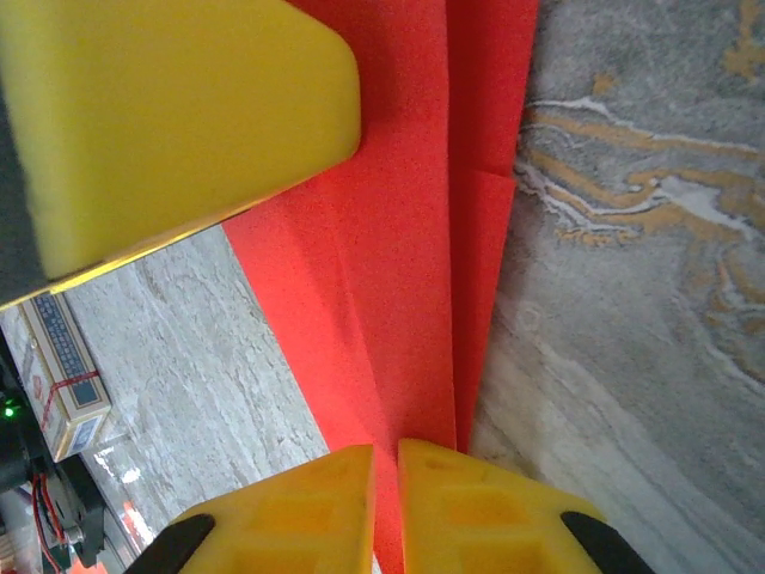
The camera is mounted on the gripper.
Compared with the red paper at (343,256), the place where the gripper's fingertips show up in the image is lower.
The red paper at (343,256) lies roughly 43mm from the fingertips.
